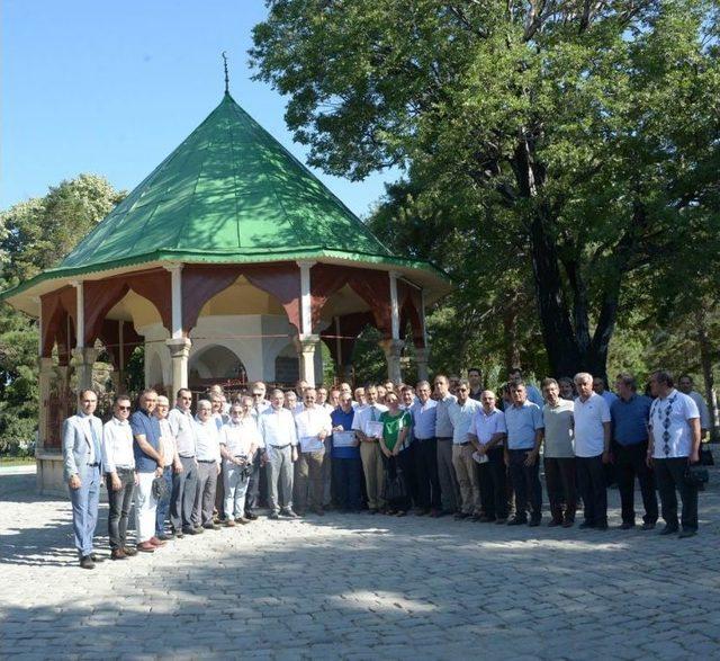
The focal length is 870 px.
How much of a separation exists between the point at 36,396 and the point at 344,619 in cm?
3293

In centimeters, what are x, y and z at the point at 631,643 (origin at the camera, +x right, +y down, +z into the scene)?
(163, 187, 519)

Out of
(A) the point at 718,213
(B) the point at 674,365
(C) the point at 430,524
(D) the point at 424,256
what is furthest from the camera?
(B) the point at 674,365

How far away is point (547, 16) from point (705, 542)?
1189 cm

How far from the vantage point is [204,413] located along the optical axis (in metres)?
10.7

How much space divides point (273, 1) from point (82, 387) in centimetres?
891

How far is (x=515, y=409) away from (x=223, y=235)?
7.46 meters

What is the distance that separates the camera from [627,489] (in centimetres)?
960

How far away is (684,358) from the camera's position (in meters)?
33.2

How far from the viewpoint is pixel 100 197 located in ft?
171

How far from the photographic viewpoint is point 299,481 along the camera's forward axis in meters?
12.2

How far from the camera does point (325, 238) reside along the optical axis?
16.2 metres

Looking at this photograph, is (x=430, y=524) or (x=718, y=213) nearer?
(x=430, y=524)

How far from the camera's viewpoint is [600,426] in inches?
376

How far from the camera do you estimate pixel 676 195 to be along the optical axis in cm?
1472

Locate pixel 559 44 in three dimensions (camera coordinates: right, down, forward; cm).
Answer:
(341, -488, 1480)

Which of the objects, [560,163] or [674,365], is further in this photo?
[674,365]

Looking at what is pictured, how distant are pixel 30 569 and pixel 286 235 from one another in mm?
8668

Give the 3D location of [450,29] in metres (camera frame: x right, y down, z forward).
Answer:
(1.61, -5.36, 15.45)

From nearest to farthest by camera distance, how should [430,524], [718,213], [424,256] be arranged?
[430,524] → [718,213] → [424,256]

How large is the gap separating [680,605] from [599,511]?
11.6 ft

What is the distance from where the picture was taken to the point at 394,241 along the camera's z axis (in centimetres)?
2384
